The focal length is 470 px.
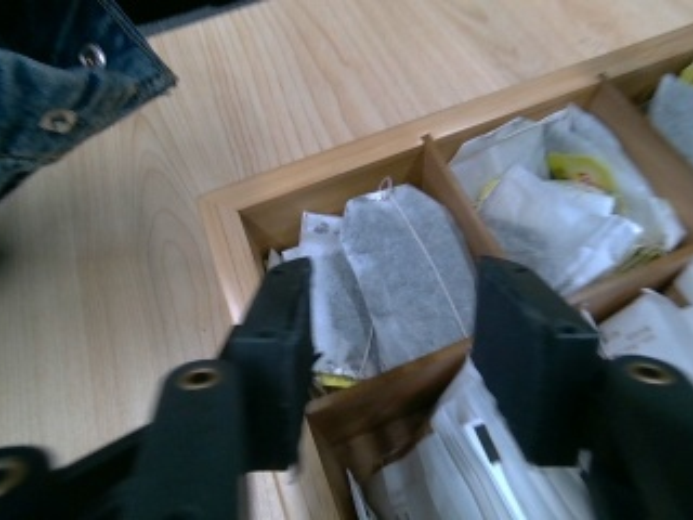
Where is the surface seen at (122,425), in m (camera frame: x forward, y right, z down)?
(0.197, -0.093, 0.069)

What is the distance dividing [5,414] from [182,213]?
118mm

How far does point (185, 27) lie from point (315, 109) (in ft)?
0.408

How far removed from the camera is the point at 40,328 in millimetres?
222

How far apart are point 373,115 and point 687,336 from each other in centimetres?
19.1

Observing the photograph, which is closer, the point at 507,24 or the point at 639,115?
the point at 639,115

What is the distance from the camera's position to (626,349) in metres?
0.130

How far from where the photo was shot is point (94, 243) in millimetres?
242

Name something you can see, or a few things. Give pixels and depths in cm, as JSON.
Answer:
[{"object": "grey-speckled tea bag", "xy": [412, 269], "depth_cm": 14.6}]

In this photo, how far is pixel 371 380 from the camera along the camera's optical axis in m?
0.125

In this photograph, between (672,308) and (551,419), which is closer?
(551,419)

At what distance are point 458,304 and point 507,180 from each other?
53 millimetres

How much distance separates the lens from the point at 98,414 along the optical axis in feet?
0.658

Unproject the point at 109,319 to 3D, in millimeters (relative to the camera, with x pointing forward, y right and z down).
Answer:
(221, -111, 28)

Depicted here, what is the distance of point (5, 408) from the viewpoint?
20.5 cm

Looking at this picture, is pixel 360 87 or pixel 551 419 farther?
pixel 360 87

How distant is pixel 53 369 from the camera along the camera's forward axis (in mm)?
212

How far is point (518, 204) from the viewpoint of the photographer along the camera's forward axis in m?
0.159
